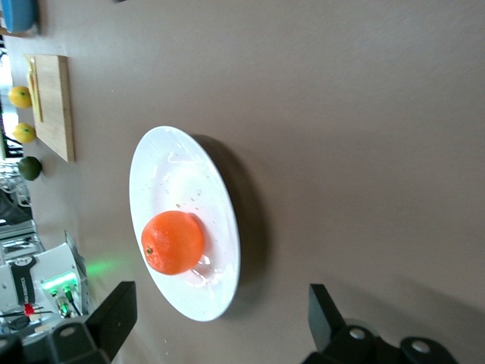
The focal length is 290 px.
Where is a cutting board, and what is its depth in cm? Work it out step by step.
Pixel: (54, 123)
Opposite edges: (48, 55), (55, 152)
Apparent size = √((55 - 48)² + (152 - 55)²) = 97 px
True size ≈ 23.6 cm
Distance = focal length · true size / apparent size = 290 · 23.6 / 97 = 70.6 cm
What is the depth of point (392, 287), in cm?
20.1
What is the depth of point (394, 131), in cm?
18.4
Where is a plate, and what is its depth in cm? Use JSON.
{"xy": [174, 176], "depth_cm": 36.3}
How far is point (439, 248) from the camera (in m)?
0.176
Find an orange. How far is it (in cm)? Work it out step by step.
Pixel: (172, 236)
Opposite edges: (166, 211), (181, 272)
Apparent size = √((181 - 166)² + (272 - 211)²) = 63 px
True size ≈ 7.0 cm
Distance = focal length · true size / apparent size = 290 · 7.0 / 63 = 32.2 cm
